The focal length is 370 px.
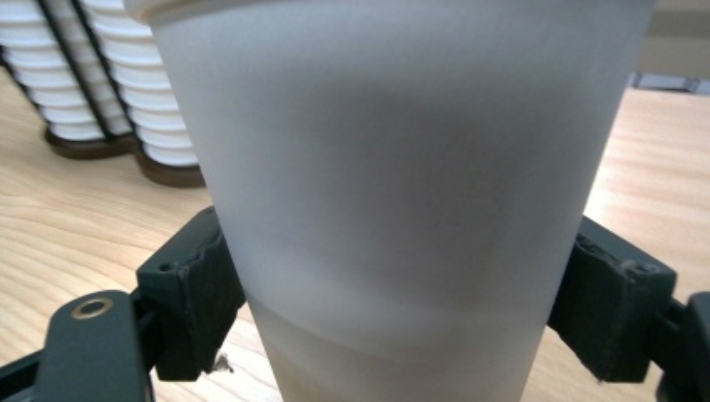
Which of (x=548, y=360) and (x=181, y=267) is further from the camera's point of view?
(x=548, y=360)

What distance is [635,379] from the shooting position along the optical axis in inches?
2.70

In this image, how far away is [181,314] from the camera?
65 millimetres

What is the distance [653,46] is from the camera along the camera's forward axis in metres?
1.192

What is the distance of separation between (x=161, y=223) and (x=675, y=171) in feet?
1.126

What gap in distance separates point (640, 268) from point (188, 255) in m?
0.081

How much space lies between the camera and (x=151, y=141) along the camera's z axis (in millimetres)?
245

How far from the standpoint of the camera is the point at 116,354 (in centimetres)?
5.2

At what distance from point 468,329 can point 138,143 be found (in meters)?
0.282

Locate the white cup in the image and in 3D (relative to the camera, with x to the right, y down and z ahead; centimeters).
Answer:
[402, 168], at (0.6, -0.4, 4.3)

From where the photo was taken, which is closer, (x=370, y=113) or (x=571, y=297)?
(x=370, y=113)

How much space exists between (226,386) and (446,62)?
0.155 meters

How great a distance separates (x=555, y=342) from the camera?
158 millimetres

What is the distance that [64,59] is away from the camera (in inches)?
9.57

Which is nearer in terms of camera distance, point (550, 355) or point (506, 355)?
point (506, 355)

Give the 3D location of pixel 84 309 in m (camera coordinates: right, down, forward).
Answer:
(-0.045, 0.018, 0.060)

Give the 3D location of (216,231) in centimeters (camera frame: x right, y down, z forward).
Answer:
(-2.9, 0.7, 7.7)

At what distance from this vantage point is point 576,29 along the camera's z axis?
0.037 meters
